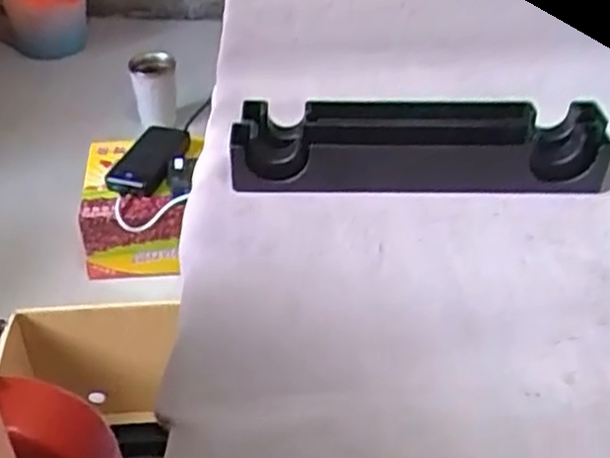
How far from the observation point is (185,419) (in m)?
0.275

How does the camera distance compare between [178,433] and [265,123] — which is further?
[265,123]

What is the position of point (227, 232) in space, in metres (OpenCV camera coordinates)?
(-0.039, 0.002, 0.371)

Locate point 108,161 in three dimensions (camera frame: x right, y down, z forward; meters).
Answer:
(-0.327, -0.113, 1.216)

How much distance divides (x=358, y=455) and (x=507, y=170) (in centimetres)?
19.7

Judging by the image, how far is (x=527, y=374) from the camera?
0.299 m

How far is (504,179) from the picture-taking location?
0.403 meters

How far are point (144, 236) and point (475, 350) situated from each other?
84.7cm

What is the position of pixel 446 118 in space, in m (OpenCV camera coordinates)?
(0.078, -0.061, 0.412)

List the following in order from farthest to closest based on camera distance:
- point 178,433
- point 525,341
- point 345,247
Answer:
point 345,247, point 525,341, point 178,433

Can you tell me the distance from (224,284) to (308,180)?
89 mm

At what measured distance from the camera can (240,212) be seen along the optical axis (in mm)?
387

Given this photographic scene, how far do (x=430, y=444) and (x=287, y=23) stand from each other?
464 mm

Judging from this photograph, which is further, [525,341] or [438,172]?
[438,172]

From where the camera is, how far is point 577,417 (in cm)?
28.5

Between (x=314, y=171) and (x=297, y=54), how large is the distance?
161 mm

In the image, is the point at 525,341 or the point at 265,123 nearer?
the point at 525,341

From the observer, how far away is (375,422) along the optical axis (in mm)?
273

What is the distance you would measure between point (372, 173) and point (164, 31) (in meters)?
1.573

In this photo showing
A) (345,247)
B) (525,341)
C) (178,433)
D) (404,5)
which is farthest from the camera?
(404,5)

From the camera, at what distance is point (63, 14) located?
165.0 cm

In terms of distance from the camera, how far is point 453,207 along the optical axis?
39.8cm

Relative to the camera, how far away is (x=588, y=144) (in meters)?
0.391
